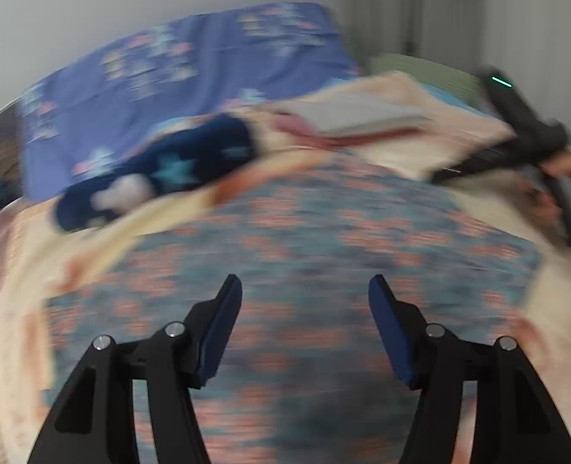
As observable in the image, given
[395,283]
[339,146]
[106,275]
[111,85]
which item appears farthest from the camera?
[111,85]

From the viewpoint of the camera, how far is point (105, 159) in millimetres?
727

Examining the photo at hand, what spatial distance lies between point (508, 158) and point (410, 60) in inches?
43.51

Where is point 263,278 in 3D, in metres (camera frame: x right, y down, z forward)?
(-0.020, 0.043, 0.235)

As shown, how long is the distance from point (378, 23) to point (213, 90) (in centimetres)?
108.5

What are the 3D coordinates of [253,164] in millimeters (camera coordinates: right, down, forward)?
(-51, -104, 392)

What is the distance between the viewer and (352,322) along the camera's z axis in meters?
0.192

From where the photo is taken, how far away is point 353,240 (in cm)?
25.6

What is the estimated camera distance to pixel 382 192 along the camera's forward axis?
292 mm

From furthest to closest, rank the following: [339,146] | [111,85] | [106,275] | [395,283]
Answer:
[111,85] → [339,146] → [106,275] → [395,283]

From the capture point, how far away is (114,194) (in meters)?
0.325

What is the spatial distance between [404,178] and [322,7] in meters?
1.285

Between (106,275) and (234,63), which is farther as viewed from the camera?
(234,63)

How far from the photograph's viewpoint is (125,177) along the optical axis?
1.086 feet

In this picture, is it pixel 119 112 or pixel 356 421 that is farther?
pixel 119 112

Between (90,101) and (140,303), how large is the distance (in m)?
0.929

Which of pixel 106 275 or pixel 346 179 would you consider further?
pixel 346 179

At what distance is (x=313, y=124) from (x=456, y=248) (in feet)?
0.920

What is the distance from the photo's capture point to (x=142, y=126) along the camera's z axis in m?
0.786

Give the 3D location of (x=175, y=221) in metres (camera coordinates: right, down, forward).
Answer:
(-0.137, -0.011, 0.304)

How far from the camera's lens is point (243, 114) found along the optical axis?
2.065 feet

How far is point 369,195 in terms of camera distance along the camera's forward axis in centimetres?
29.6

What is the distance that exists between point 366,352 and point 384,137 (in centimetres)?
34.9
